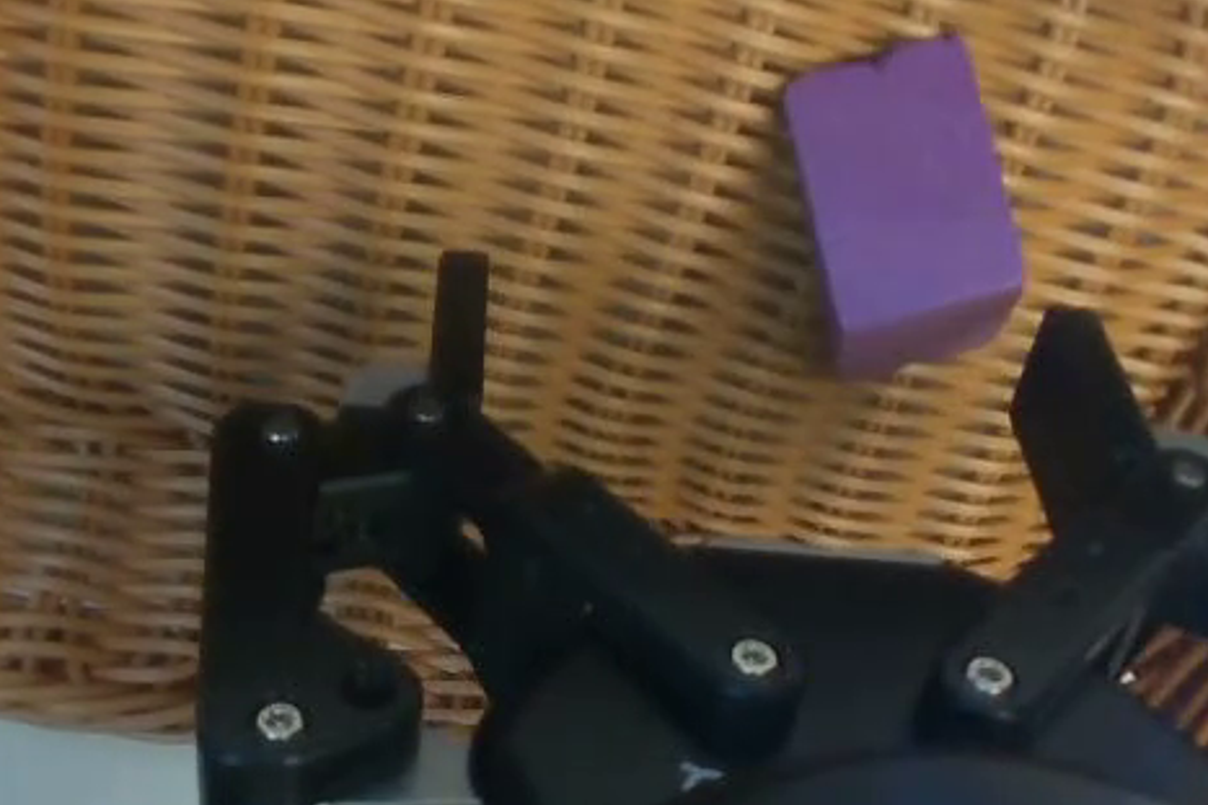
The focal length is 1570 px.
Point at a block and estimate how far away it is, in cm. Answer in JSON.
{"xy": [901, 200], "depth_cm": 24.9}
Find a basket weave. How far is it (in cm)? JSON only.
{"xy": [84, 208], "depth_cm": 26.3}
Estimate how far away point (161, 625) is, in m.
0.28
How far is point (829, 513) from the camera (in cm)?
31.5
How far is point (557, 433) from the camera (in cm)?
29.9
